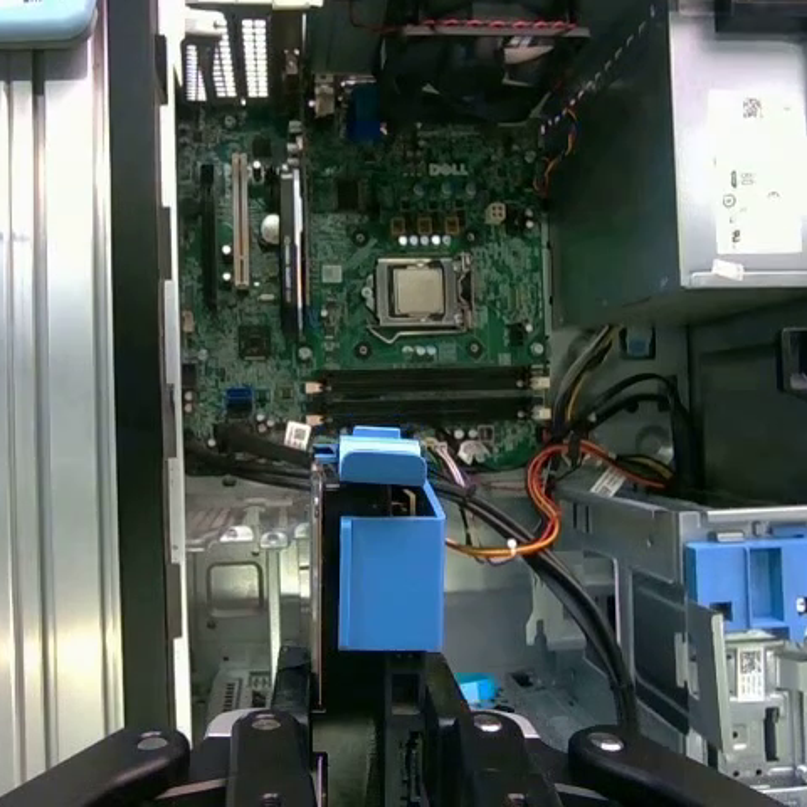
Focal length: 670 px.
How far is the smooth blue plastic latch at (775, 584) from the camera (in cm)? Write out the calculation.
Physical span ≈ 4.1 cm
Endpoints: (775, 540), (775, 632)
Span in pixels = 632 - 540 = 92 px
Depth = focal length × physical span / span in pixels = 670 × 4.1 / 92 = 29.9 cm
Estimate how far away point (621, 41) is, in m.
0.35
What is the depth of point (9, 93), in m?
0.44
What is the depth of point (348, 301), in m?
0.44
